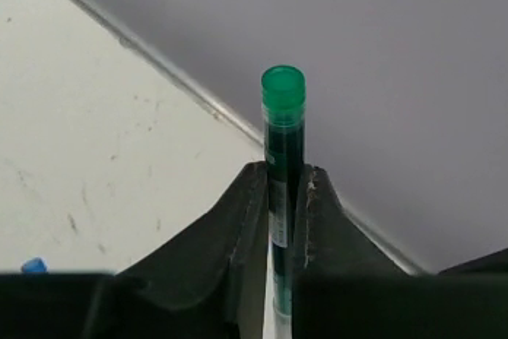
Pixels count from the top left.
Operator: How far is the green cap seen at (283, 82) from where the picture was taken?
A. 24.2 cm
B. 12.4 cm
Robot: B. 12.4 cm
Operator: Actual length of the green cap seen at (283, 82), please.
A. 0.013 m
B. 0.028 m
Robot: A. 0.013 m
